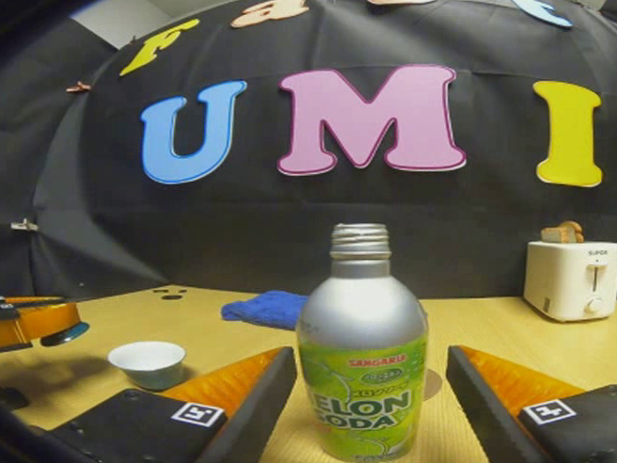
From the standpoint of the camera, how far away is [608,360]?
0.20 m

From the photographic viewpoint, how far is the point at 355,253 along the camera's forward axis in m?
0.14

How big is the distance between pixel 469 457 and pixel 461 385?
112 mm

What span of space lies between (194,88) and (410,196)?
1.961 ft

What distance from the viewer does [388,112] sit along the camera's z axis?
0.55 meters

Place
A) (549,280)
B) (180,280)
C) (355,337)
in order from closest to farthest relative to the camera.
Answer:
(355,337), (549,280), (180,280)

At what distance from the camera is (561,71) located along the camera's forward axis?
0.42 metres

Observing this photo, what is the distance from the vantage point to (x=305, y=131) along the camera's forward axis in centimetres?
60.0

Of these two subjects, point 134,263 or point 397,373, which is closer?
point 397,373

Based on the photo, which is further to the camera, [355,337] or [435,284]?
[435,284]

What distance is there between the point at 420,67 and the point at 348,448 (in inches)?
27.89

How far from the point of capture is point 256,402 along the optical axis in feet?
0.32

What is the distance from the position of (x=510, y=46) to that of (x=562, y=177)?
0.38 meters

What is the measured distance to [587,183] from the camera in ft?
1.45

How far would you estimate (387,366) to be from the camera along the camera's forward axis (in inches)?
4.87

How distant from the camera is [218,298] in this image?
26.21 inches

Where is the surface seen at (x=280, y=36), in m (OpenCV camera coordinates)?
(-0.101, -0.549, 0.603)

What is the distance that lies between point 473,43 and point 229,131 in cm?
60.6

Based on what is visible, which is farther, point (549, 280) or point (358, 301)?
point (549, 280)

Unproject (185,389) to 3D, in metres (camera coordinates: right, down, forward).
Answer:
(-0.057, 0.074, 0.105)

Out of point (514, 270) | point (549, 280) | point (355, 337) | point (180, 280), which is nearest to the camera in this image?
point (355, 337)

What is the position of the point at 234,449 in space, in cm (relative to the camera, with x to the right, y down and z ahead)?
(-2.8, 7.5, 6.8)

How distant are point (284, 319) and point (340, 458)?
0.33 meters
